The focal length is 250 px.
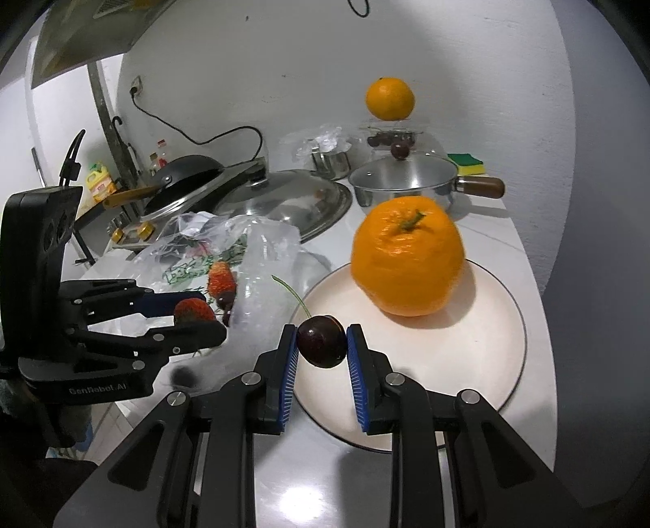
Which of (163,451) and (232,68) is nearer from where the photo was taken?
(163,451)

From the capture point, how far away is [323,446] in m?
0.142

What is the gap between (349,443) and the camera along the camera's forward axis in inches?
4.45

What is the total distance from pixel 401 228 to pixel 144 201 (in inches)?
29.95

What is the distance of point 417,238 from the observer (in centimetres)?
15.0

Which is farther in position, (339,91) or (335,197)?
(339,91)

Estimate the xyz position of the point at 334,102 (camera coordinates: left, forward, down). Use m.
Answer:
(-0.032, 0.538, -0.417)

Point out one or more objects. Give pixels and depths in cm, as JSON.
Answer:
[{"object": "strawberry", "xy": [193, 310], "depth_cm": 15.4}, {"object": "plastic bag", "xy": [260, 260], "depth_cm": 24.1}, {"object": "plate", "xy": [447, 365], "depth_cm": 15.9}, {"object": "orange", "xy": [408, 256], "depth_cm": 15.0}]

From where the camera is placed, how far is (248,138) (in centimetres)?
69.2

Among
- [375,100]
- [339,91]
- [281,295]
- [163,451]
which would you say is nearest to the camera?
[163,451]

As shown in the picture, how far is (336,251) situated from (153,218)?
1.490ft

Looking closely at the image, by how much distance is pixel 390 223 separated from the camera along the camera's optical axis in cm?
16.0

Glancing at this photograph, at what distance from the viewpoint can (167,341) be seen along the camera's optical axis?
12.0 centimetres

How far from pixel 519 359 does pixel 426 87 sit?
572 mm

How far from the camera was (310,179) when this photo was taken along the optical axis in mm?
432

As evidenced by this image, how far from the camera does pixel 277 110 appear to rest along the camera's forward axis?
603mm

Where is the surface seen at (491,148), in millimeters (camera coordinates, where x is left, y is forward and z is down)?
(-404, 447, -279)

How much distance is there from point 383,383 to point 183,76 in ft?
3.348
